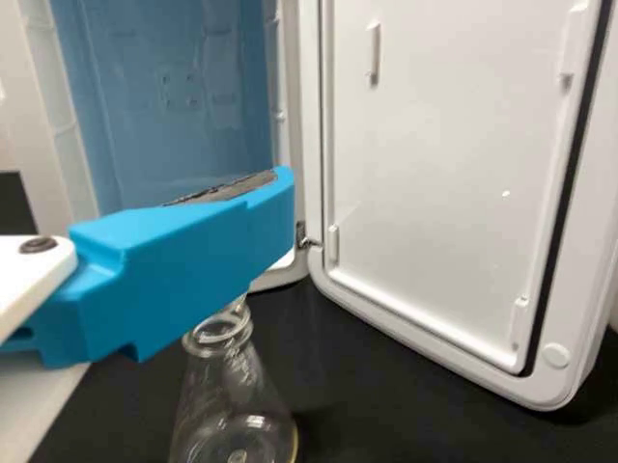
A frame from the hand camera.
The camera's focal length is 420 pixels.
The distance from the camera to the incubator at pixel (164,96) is 56.8 cm.
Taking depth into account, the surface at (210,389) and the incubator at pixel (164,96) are 44.9 cm apart.
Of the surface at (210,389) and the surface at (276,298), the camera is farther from the surface at (276,298).
